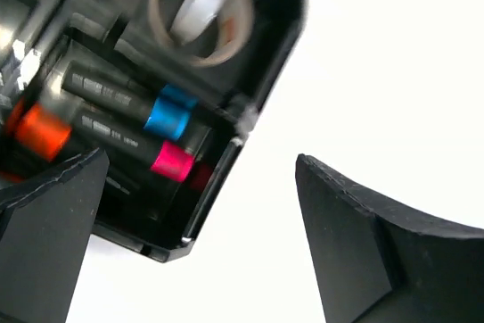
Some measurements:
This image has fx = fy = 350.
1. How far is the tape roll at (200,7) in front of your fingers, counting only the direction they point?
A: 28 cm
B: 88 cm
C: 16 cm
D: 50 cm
C
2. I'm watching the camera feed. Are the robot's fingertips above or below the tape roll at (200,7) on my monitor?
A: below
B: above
A
